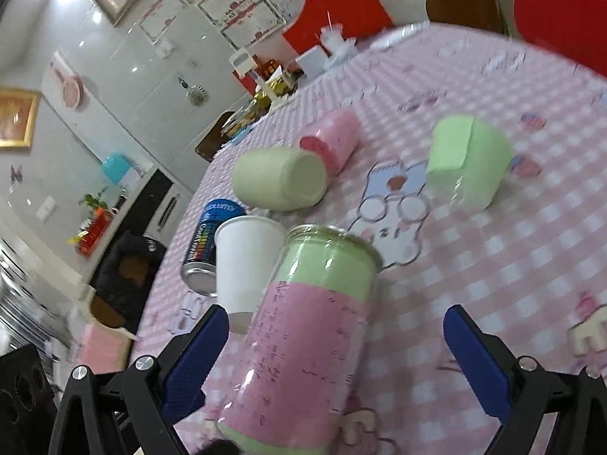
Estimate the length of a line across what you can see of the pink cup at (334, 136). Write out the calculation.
Actual span ≈ 5.8 cm
Opposite edges: (318, 120), (352, 154)
Apparent span = √((352 - 318)² + (154 - 120)²) = 48 px
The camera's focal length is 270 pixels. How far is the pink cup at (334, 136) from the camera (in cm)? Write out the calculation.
Depth = focal length × actual span / apparent span = 270 × 5.8 / 48 = 32.6 cm
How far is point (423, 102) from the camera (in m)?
0.317
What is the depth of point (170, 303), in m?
0.380
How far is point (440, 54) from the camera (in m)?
0.397
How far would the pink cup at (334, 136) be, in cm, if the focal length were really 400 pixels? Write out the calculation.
Depth = focal length × actual span / apparent span = 400 × 5.8 / 48 = 48.3 cm
